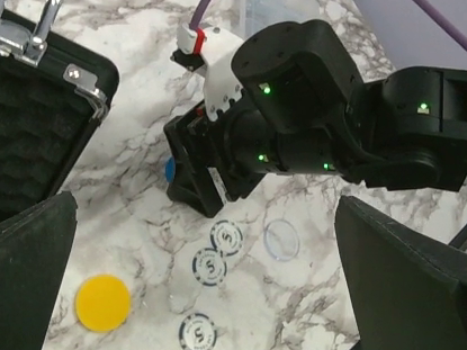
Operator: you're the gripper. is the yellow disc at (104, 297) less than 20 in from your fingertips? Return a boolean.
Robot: True
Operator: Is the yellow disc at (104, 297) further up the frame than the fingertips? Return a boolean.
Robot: False
